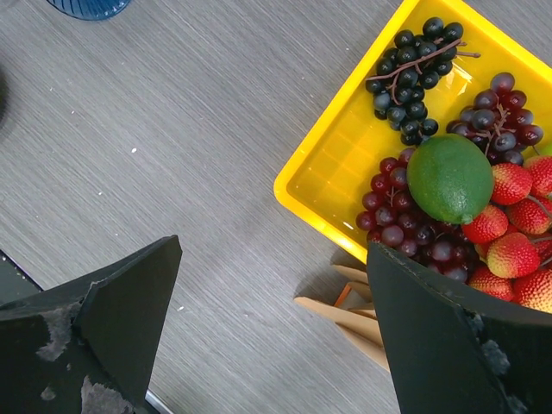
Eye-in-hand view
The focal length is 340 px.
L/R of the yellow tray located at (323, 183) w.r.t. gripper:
Right.
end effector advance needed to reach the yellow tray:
0.179 metres.
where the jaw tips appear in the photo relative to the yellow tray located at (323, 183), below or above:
Below.
